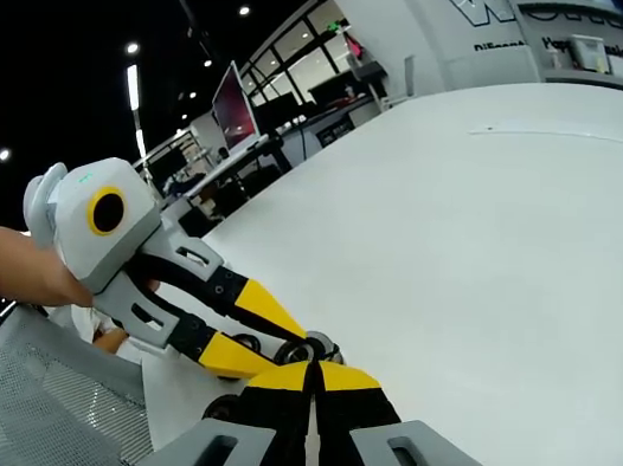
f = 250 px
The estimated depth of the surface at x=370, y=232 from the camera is 24.3cm.
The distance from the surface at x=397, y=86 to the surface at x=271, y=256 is 225.9cm.
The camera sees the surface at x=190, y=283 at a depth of 15.0cm.
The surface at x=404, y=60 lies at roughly 167.0cm from the camera.
